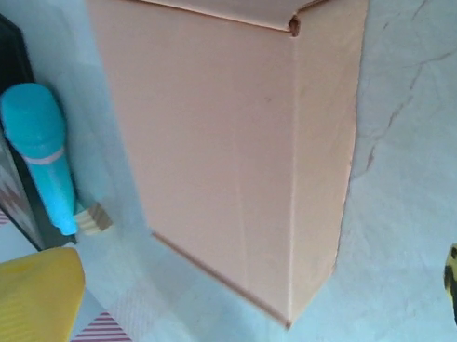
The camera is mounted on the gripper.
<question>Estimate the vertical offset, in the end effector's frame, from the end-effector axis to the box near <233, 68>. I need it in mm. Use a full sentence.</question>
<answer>The gripper's vertical error to the box near <233, 68>, expressed in its own frame, is 39mm up.</answer>
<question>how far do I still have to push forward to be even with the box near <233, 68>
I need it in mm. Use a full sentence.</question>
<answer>The axial distance from the jaws to the box near <233, 68> is 43mm.</answer>
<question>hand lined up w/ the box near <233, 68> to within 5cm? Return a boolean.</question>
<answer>True</answer>
